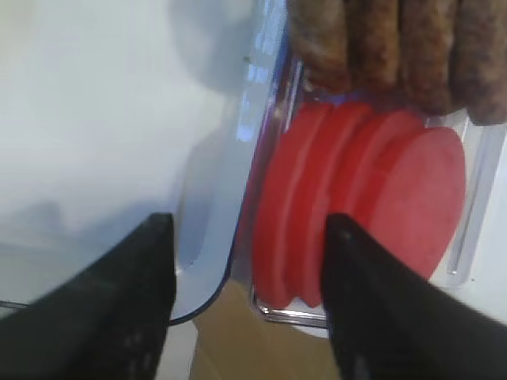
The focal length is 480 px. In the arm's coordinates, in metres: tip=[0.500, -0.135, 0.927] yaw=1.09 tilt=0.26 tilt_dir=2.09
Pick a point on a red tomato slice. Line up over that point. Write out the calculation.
Red tomato slice: at (285, 170)
Spot straight below the gripper: (218, 172)
Error right in the picture ≈ 0.018 m
Error up in the picture ≈ 0.011 m
Picture right, in the arm's axes = (cos(yaw), sin(yaw)) = (cos(1.09), sin(1.09)) = (0.462, 0.887)
Picture up, in the arm's axes = (-sin(yaw), cos(yaw)) = (-0.887, 0.462)
Move = error right · picture right + error up · picture up = 0.018 · (0.462, 0.887) + 0.011 · (-0.887, 0.462) = (-0.001, 0.021) m
New position = tip + move = (0.500, -0.135) + (-0.001, 0.021) = (0.499, -0.114) m
Length of the move = √((-0.001)² + 0.021²) = 0.021 m
Lined up already (within 0.02 m)? 0.021 ≥ 0.02, so no
